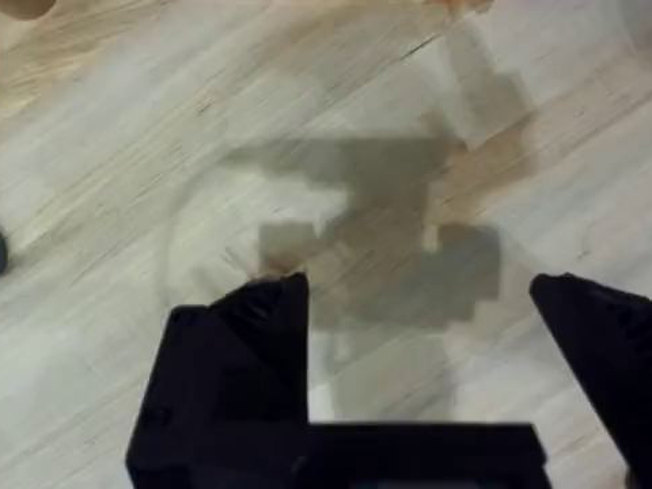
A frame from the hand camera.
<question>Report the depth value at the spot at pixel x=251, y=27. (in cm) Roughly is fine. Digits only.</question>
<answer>39</answer>
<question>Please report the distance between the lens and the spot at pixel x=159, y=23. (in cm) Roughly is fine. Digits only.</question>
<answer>39</answer>
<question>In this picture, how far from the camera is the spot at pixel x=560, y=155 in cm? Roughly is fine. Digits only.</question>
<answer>40</answer>
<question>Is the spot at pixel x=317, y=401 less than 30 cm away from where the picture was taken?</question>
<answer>No</answer>
